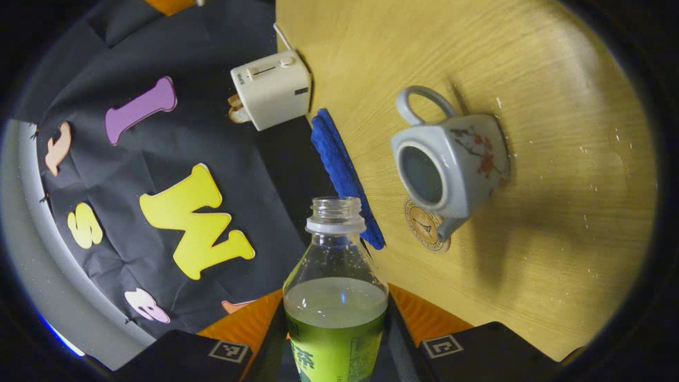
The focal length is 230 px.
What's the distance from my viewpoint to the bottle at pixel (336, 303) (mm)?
About 92 mm from the camera.
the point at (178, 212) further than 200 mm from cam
Yes
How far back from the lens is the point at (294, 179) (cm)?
60.5 cm or so.
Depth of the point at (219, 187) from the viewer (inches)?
Somewhere near 22.1 in.
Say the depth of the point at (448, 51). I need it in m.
0.108 m, roughly.
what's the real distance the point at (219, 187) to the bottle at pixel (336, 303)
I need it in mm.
Estimated: 581 mm.
